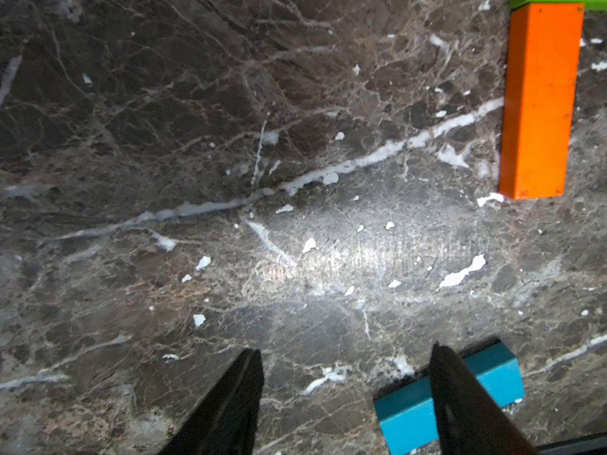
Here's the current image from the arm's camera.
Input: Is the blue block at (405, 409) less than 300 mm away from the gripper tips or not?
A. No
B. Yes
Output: B.
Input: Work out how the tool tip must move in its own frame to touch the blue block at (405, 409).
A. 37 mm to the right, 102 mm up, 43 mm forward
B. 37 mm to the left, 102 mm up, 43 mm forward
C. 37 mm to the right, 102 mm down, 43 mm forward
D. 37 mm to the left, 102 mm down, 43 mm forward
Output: C.
